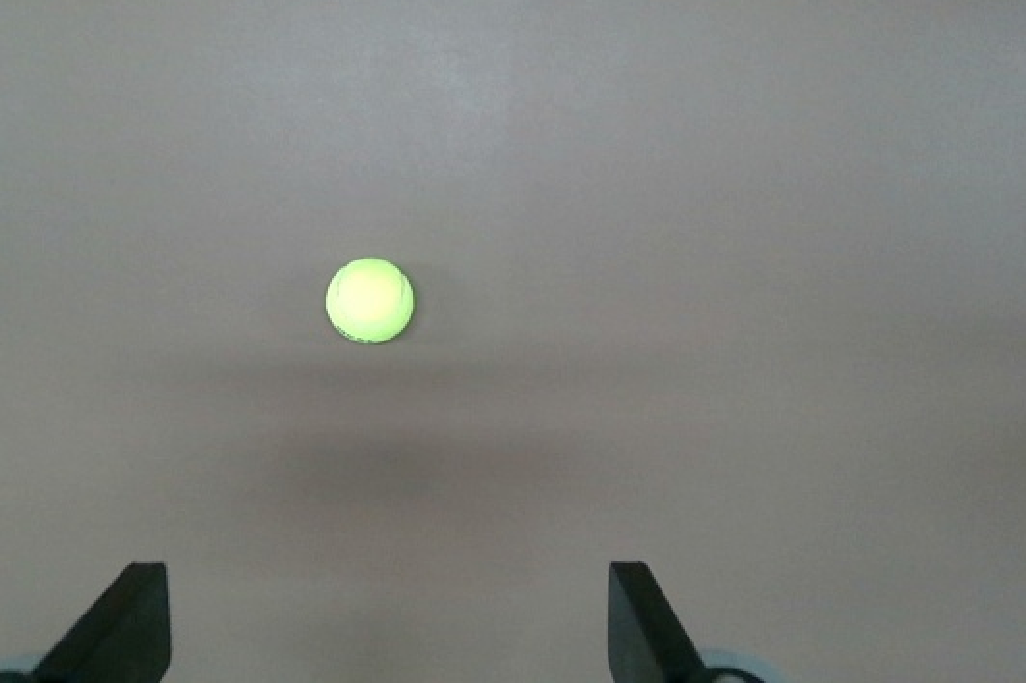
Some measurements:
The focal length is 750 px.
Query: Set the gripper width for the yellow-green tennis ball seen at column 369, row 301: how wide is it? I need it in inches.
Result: 2.6 inches
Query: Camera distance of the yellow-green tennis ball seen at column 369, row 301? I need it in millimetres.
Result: 561 millimetres
